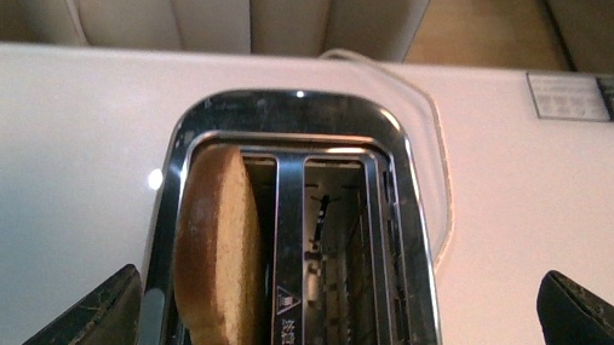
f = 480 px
> pointing line of jaws within 4 cm of the bread
(Y/N)
N
> Say whether the toaster is less than 10 cm from the pincer tips. (Y/N)
N
> How far does the TCP still need to travel forward to reach the level of the bread? Tell me briefly.
About 9.3 cm.
